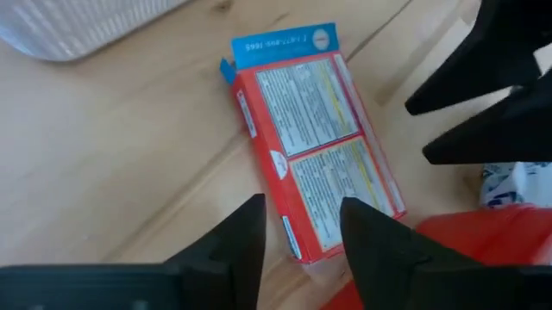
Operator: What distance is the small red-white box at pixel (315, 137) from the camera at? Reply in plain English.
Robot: Looks like 163 millimeters.
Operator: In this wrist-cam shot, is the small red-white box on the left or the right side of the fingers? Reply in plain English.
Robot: I'd say right.
